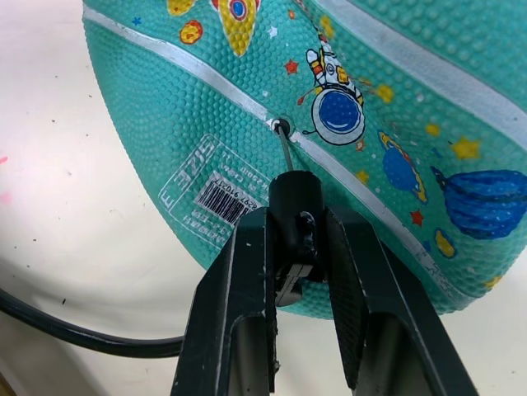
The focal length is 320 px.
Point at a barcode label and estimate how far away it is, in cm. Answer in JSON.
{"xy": [220, 197], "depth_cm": 12.1}
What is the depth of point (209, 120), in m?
0.117
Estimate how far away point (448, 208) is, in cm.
7.8
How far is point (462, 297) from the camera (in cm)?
8.5
